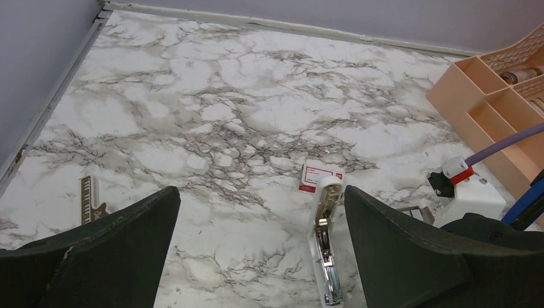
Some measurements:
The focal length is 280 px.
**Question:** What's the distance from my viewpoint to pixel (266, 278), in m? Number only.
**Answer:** 0.362

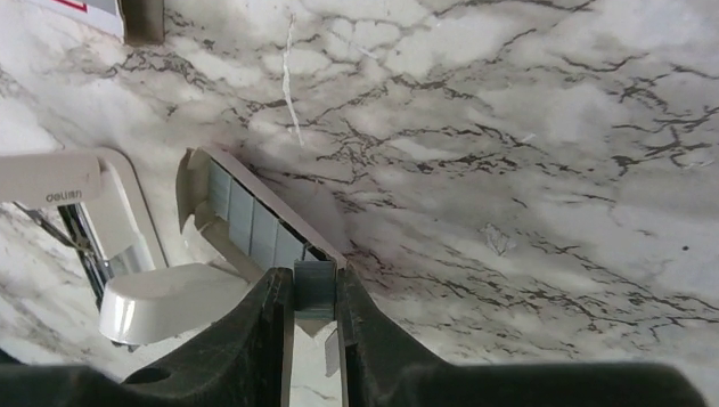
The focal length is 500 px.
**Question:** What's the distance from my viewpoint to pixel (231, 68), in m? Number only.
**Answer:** 0.171

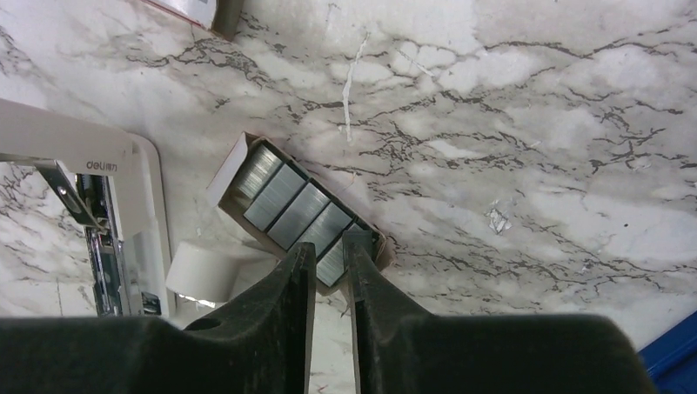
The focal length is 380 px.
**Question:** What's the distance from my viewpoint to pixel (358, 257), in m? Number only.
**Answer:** 0.123

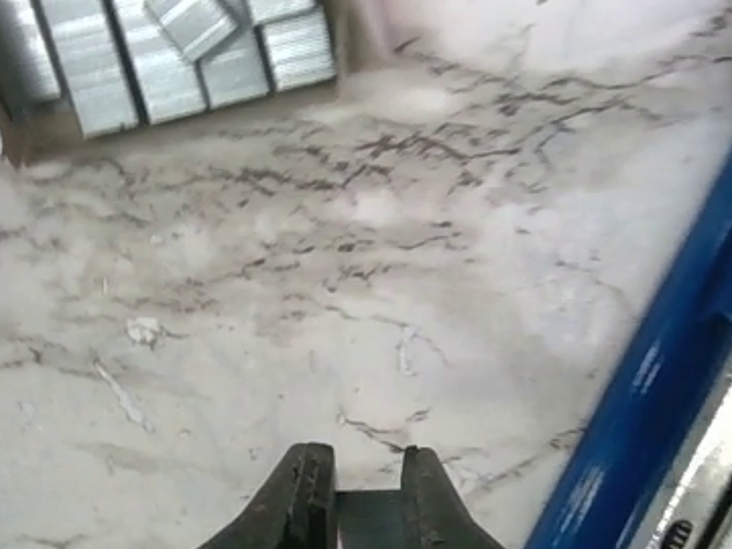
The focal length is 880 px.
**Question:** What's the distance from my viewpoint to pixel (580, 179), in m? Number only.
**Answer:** 0.188

